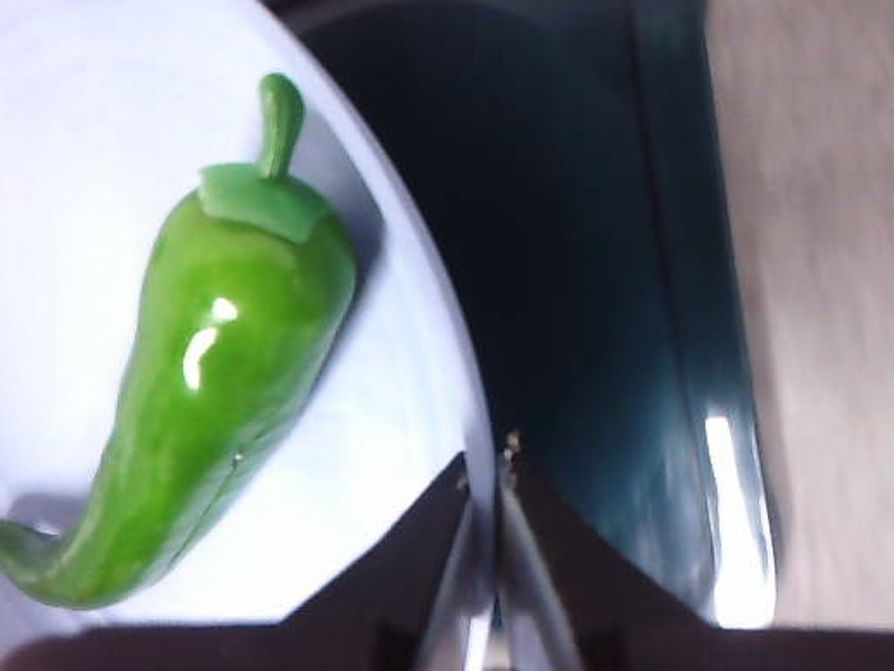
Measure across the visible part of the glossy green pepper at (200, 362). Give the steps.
Actual size ≈ 3.4 cm
Edges: (137, 325), (295, 419)
Apparent size = sqrt((295 - 137)^2 + (419 - 325)^2) = 184 px
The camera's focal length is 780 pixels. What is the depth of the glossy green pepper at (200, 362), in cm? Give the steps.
Distance = focal length * actual size / apparent size = 780 * 3.4 / 184 = 14.4 cm
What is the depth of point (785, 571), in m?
0.160
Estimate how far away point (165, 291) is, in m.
0.133
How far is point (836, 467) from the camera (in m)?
0.152
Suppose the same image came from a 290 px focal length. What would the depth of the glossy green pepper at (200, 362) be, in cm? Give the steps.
Distance = focal length * actual size / apparent size = 290 * 3.4 / 184 = 5.4 cm
